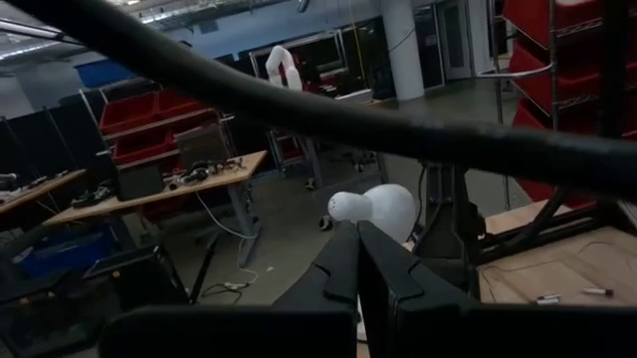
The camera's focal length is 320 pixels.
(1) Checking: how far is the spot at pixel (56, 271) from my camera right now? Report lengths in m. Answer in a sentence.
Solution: The range from the camera to the spot at pixel (56, 271) is 2.5 m.
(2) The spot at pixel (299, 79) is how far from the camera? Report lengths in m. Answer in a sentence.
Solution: The spot at pixel (299, 79) appears at a camera distance of 2.5 m.
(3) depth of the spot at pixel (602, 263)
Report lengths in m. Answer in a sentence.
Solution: The camera sees the spot at pixel (602, 263) at a depth of 0.7 m.
